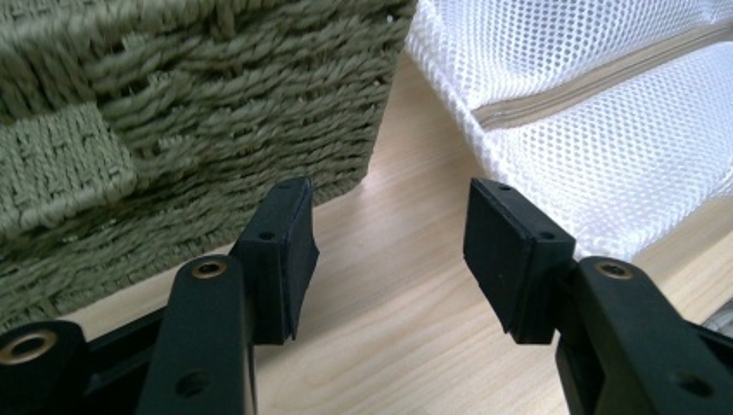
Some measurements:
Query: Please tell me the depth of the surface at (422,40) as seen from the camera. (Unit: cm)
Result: Maybe 18.1 cm.
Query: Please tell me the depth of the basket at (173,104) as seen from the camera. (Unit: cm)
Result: Maybe 9.6 cm.
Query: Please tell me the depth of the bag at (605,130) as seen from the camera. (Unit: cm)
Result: Maybe 21.0 cm.
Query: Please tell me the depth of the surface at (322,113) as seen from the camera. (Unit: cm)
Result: Maybe 13.2 cm.
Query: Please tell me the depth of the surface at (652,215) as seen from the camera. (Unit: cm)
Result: Maybe 18.7 cm.
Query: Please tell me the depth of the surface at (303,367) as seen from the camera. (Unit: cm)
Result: Maybe 15.2 cm.
